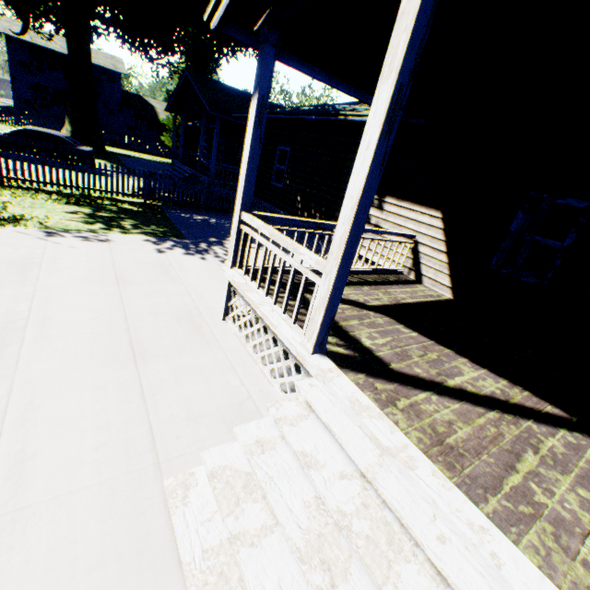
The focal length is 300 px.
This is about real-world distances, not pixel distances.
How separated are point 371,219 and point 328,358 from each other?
6419 mm

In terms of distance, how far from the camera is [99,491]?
2.58m

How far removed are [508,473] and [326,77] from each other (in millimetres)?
6003

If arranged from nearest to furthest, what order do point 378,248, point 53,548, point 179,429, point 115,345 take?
point 53,548, point 179,429, point 115,345, point 378,248

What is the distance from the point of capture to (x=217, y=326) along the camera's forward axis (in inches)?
212

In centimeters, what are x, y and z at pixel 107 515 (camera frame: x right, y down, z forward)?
(-155, 183, 244)

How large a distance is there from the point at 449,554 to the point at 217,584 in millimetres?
1595

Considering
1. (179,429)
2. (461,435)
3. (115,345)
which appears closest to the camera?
(461,435)

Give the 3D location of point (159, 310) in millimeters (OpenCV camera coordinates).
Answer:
(-2484, 280, 5426)

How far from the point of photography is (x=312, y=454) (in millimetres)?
2523

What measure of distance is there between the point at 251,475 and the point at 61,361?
2.95 m

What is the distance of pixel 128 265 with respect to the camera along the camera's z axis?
6.84 meters

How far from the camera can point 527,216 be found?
1058cm

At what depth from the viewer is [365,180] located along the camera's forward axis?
2.64 meters

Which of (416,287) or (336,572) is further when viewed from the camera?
(416,287)

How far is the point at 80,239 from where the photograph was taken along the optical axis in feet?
24.8

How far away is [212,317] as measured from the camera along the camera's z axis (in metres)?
5.62

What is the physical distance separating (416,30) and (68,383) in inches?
194

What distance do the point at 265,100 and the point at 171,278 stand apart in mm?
4205

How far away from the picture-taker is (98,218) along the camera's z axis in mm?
9352

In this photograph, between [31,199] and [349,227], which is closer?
[349,227]

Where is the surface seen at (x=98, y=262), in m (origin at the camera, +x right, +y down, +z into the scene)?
(-4.40, -0.73, 6.60)

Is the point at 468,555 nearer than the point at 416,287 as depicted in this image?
Yes
